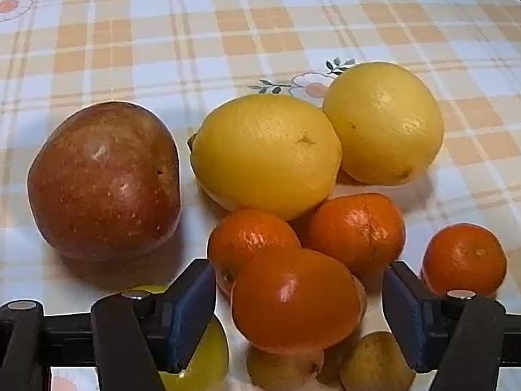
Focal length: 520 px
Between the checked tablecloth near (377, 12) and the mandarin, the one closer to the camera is the mandarin.
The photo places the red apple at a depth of 17.7cm.
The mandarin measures 4.4cm across.
